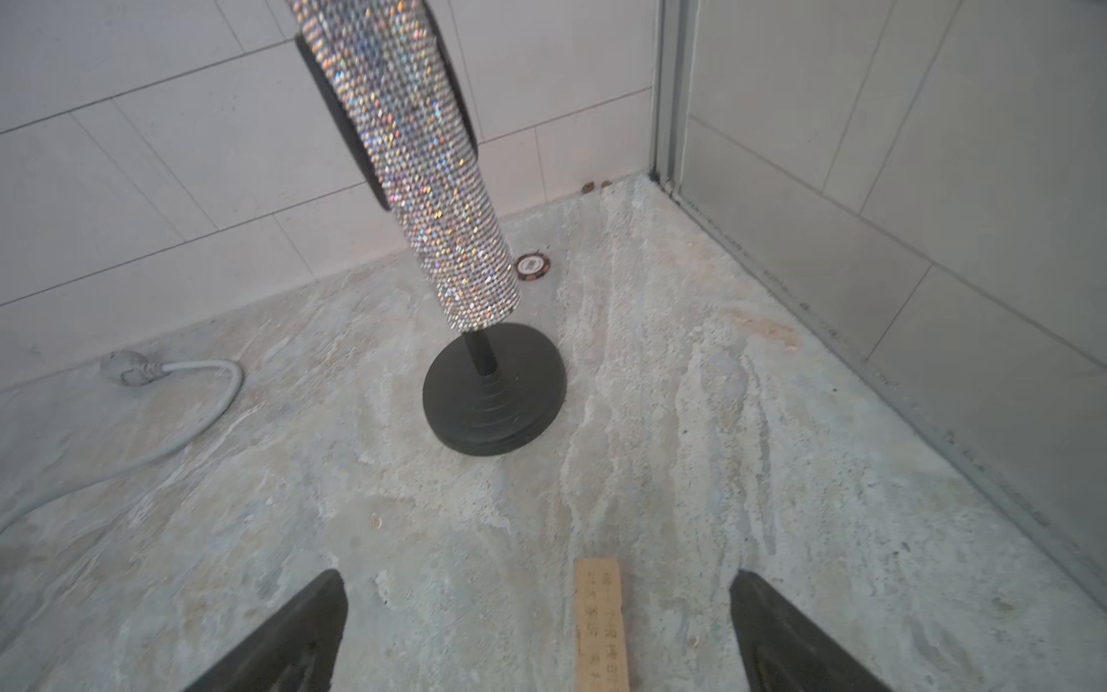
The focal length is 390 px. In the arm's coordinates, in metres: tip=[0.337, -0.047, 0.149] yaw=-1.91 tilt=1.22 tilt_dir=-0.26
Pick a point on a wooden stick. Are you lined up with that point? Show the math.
Wooden stick: pixel (599, 622)
Where the gripper would land if it went straight down: (593, 664)
Offset right in the image ~ 0.004 m
Offset up in the image ~ 0.016 m
Image right, in the arm's axes = (cos(yaw), sin(yaw)) = (cos(-1.91), sin(-1.91)) = (-0.333, -0.943)
Image up, in the arm's axes = (-sin(yaw), cos(yaw)) = (0.943, -0.333)
Move = offset right * image right + offset up * image up = 0.004 * (-0.333, -0.943) + 0.016 * (0.943, -0.333) = (0.014, -0.009) m
New position = tip + move = (0.337, -0.047) + (0.014, -0.009) = (0.351, -0.056) m
Distance to move = sqrt(0.014**2 + (-0.009)**2) = 0.017 m
Lined up (within 0.02 m)? 0.017 < 0.02, so yes
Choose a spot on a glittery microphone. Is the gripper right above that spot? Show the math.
Glittery microphone: pixel (418, 149)
Where the gripper would land if it went straight down: (593, 664)
Offset right in the image ~ -0.031 m
Offset up in the image ~ 0.111 m
Image right, in the arm's axes = (cos(yaw), sin(yaw)) = (cos(-1.91), sin(-1.91)) = (-0.333, -0.943)
Image up, in the arm's axes = (-sin(yaw), cos(yaw)) = (0.943, -0.333)
Move = offset right * image right + offset up * image up = -0.031 * (-0.333, -0.943) + 0.111 * (0.943, -0.333) = (0.115, -0.008) m
New position = tip + move = (0.337, -0.047) + (0.115, -0.008) = (0.452, -0.055) m
Distance to move = sqrt(0.115**2 + (-0.008)**2) = 0.115 m
Lined up (within 0.02 m)? 0.115 >= 0.02, so no
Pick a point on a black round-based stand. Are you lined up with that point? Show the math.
Black round-based stand: pixel (495, 388)
Where the gripper would land if it went straight down: (593, 664)
Offset right in the image ~ -0.057 m
Offset up in the image ~ 0.154 m
Image right, in the arm's axes = (cos(yaw), sin(yaw)) = (cos(-1.91), sin(-1.91)) = (-0.333, -0.943)
Image up, in the arm's axes = (-sin(yaw), cos(yaw)) = (0.943, -0.333)
Move = offset right * image right + offset up * image up = -0.057 * (-0.333, -0.943) + 0.154 * (0.943, -0.333) = (0.164, 0.002) m
New position = tip + move = (0.337, -0.047) + (0.164, 0.002) = (0.501, -0.045) m
Distance to move = sqrt(0.164**2 + 0.002**2) = 0.164 m
Lined up (within 0.02 m)? 0.164 >= 0.02, so no
